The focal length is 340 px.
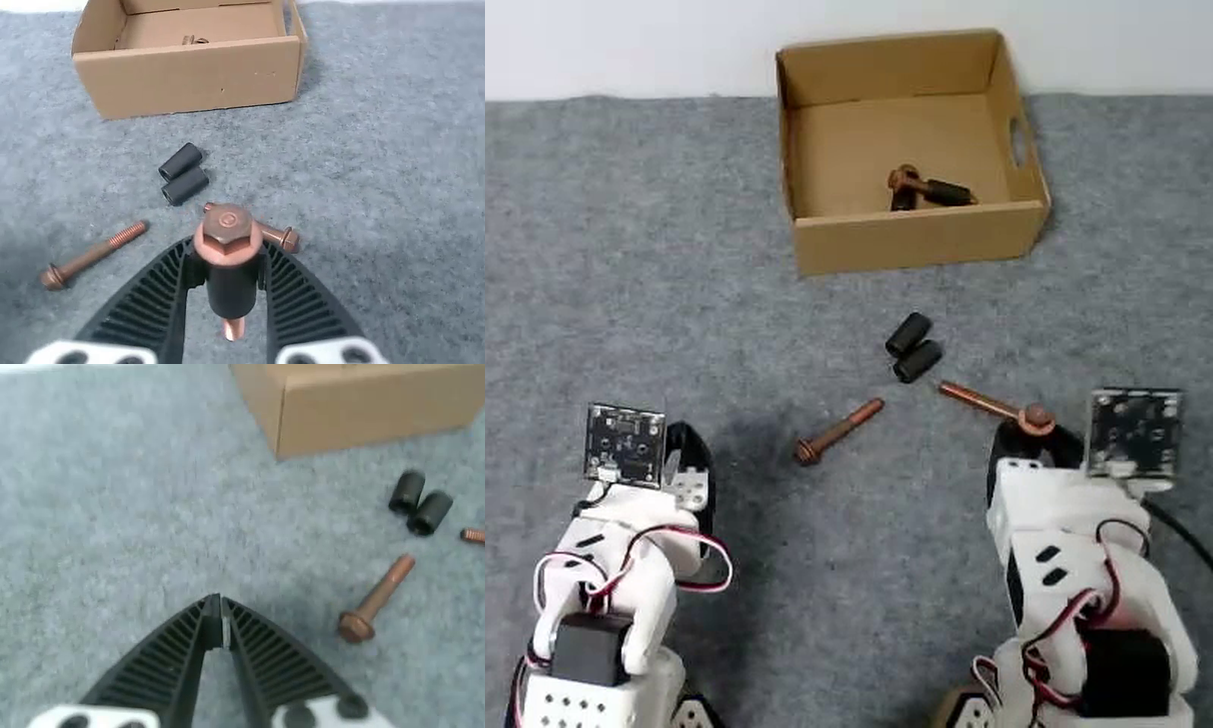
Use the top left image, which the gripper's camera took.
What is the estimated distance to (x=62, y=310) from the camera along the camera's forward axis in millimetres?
231

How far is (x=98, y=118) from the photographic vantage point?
330 millimetres

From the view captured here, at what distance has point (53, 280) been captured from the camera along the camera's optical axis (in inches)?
8.97

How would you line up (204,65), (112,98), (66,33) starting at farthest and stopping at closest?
(66,33), (112,98), (204,65)

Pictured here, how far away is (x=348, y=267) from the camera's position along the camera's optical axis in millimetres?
239

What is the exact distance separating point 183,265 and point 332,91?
277 millimetres

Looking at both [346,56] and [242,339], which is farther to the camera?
[346,56]

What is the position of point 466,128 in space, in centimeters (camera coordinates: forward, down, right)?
(30.6, -4.8, 19.3)

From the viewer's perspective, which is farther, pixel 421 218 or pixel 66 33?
pixel 66 33

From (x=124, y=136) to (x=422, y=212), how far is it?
0.859 feet

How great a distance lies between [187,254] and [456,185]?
0.802 feet

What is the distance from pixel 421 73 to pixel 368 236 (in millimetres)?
202

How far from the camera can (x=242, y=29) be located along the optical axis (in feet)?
1.312

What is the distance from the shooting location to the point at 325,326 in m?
0.085

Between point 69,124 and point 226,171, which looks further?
point 69,124

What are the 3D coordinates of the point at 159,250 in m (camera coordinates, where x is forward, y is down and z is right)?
(0.252, 0.050, -0.067)

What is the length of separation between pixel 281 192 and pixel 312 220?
0.111ft

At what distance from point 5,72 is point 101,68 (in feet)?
0.593

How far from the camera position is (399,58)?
365 millimetres

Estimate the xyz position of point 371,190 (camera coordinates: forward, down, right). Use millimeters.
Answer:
(272, 7, 97)

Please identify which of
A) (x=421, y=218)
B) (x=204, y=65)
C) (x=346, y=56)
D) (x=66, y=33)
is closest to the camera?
(x=421, y=218)

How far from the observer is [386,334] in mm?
215

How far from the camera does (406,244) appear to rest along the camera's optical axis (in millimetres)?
247
